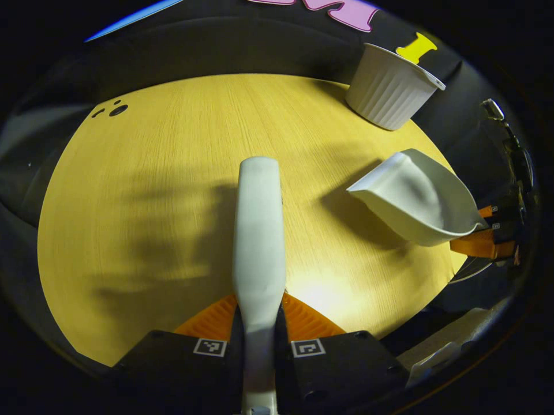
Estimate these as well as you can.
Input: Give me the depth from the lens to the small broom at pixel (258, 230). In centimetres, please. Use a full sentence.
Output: Measured from the camera, the small broom at pixel (258, 230) is 11.4 centimetres away.
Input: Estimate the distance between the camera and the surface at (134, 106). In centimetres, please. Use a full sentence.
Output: Looking through the camera, the surface at (134, 106) is about 23.3 centimetres away.
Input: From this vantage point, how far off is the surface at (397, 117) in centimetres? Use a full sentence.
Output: Measured from the camera, the surface at (397, 117) is 28.5 centimetres away.
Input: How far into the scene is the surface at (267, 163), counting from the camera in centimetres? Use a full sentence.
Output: From the viewpoint of this photo, the surface at (267, 163) is 14.2 centimetres away.
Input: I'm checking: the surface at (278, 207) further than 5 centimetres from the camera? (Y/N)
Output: Y
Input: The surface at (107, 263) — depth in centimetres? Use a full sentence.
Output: From where the picture was taken, the surface at (107, 263) is about 13.0 centimetres away.
